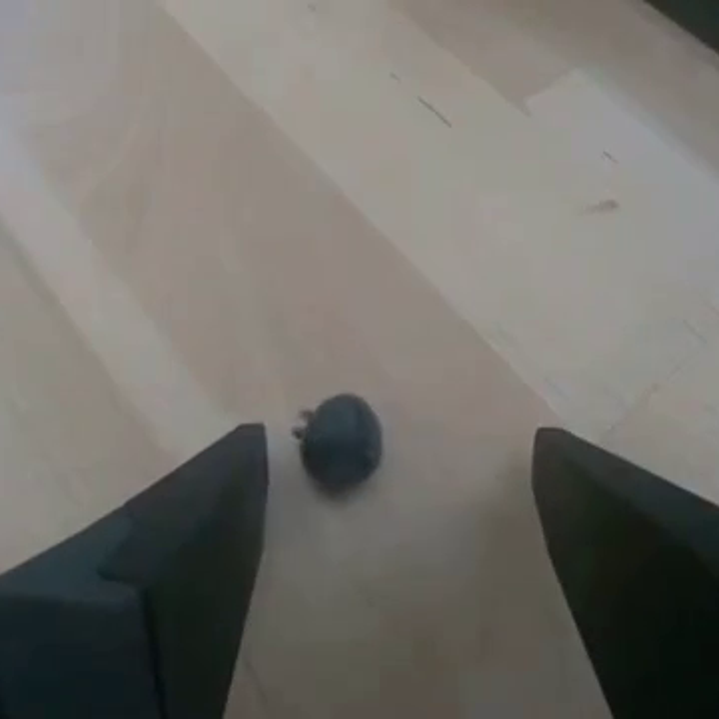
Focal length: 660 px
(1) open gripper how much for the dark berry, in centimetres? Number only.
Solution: 1.4
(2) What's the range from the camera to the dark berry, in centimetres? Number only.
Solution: 11.4
